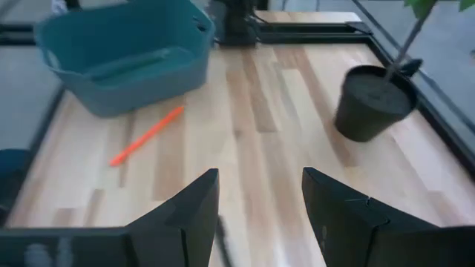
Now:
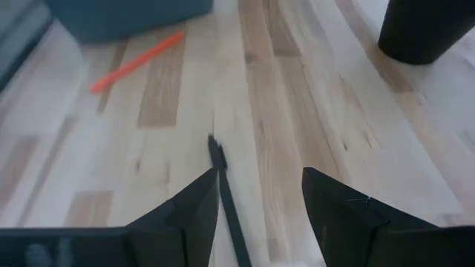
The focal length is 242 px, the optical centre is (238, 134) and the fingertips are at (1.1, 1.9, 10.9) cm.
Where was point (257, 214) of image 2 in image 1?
out of view
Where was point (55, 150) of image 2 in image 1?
[89, 221]
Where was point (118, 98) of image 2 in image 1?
[135, 171]
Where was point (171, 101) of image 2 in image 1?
[178, 175]
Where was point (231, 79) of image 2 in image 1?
[224, 154]
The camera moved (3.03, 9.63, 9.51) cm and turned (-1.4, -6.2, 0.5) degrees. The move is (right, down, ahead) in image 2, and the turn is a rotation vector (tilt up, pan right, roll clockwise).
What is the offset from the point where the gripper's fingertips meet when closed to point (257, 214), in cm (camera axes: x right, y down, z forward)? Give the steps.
In image 1: out of view, so can't triangulate
Depth ~ 21.5 cm
Right of the camera = (x - centre x) * depth / focal length = (257 - 238) * 21.5 / 242 = 1.7 cm
Down from the camera = (y - centre y) * depth / focal length = (214 - 134) * 21.5 / 242 = 7.1 cm
Offset = (right, down, depth) - fingertips = (1.7, 7.1, 21.5) - (1.1, 1.9, 10.9) = (0.6, 5.2, 10.6) cm
If I closed now, would that point be between the fingertips? no
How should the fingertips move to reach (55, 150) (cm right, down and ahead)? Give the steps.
In image 1: (89, 221)
Lens distortion: small
Corrected for the turn = (89, 221) rotated by (1.4, 6.2, -0.5) degrees = (125, 211)
Parallax in x = 125 - 55 = 70 px
Pixels from centre = 125 - 238 = -113 px
Depth = (focal length * move right - pixels from centre * move ahead) / parallax = (242 * 3.03 - (-113) * 9.51) / 70 = (733.26 - (-1074.63)) / 70 = 1807.89 / 70 = 25.8 cm
Right of the camera ~ -19.8 cm
Down from the camera ~ 1.8 cm
Offset = (right, down, depth) - fingertips = (-19.8, 1.8, 25.8) - (1.1, 1.9, 10.9) = (-20.9, -0.1, 14.9) cm
If I closed now, would that point be between the fingertips? no
